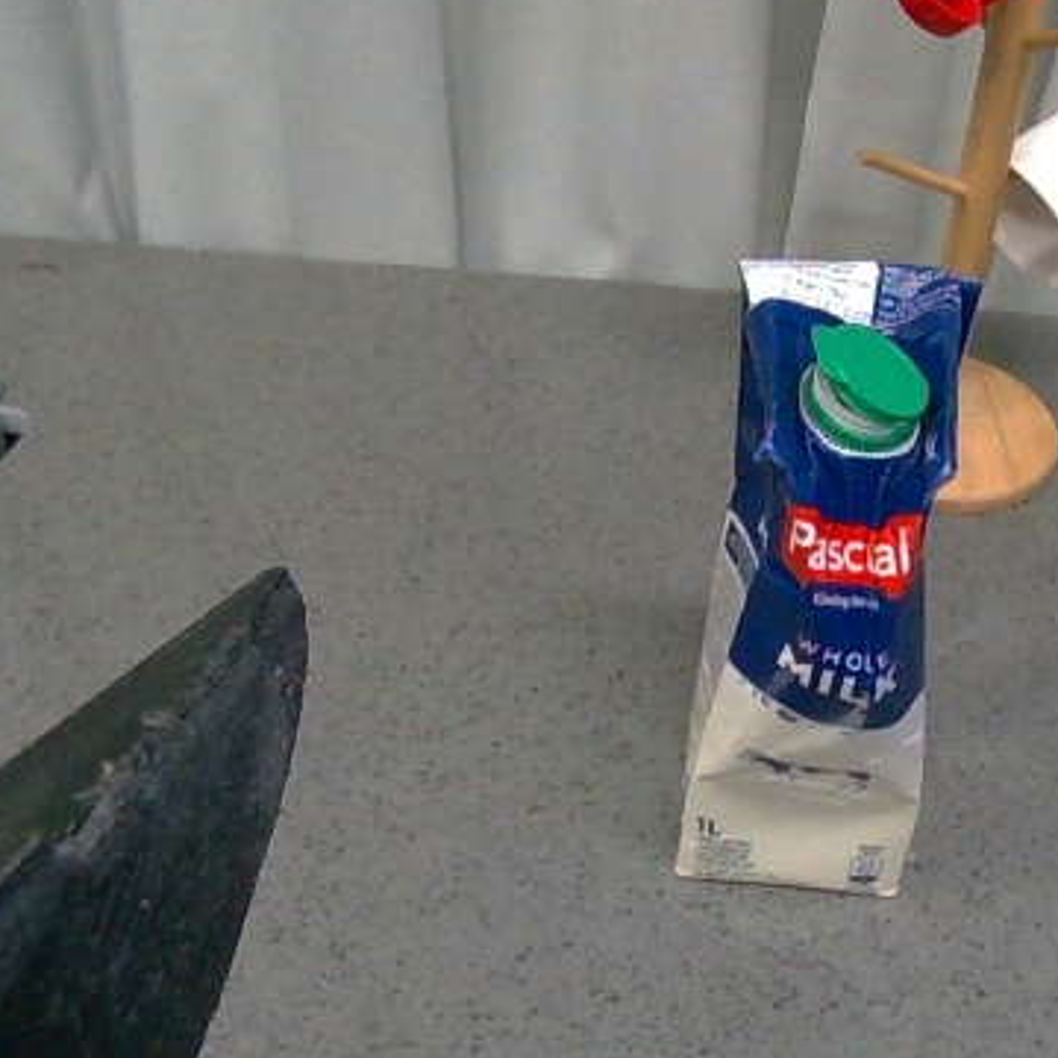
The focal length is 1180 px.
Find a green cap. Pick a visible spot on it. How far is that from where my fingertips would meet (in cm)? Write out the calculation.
Where the fingertips would meet: pixel (780, 647), depth ≈ 10.2 cm
Green cap: pixel (865, 389), depth ≈ 28.8 cm
Forward = object depth - fingertip depth = 28.8 - 10.2 = 18.6 cm
Right of the fingertips ≈ 3.7 cm
Down from the fingertips ≈ -2.4 cm
Total distance = √(forward² + right² + down²) = √(18.6² + 3.7² + (-2.4)²) = 19.1 cm
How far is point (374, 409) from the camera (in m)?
0.599
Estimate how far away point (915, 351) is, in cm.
30.2
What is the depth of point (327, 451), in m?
0.569
